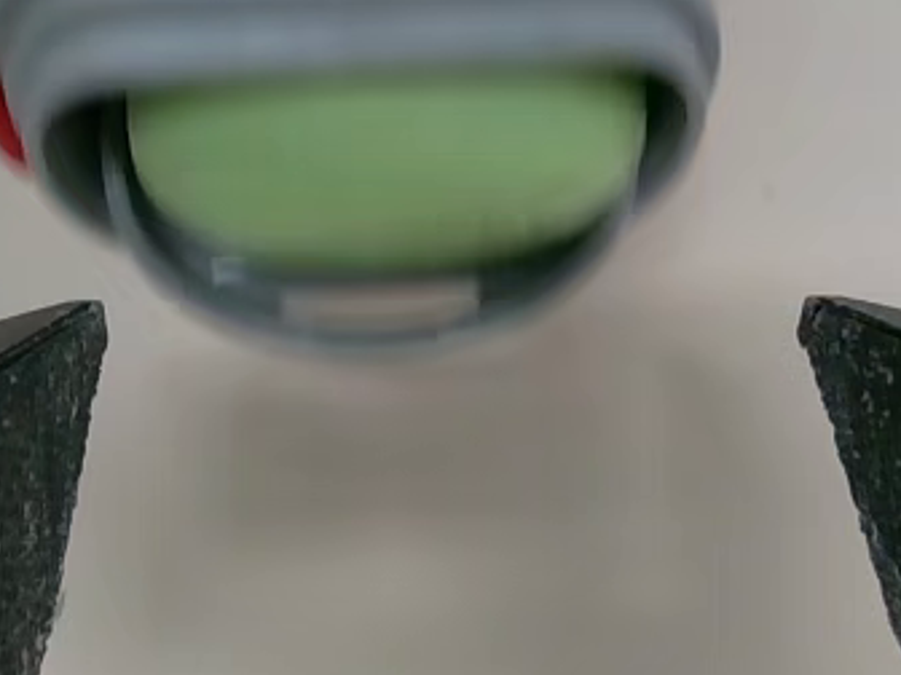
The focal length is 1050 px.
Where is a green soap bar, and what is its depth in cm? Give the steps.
Position in the image: (419, 175)
Edge pixels: (144, 180), (635, 168)
Apparent size = sqrt((635 - 144)^2 + (180 - 168)^2) = 491 px
Real size ≈ 4.2 cm
Depth = focal length * real size / apparent size = 1050 * 4.2 / 491 = 9.0 cm
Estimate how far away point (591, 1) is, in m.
0.08
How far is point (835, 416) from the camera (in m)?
0.10
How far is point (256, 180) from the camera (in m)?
0.09
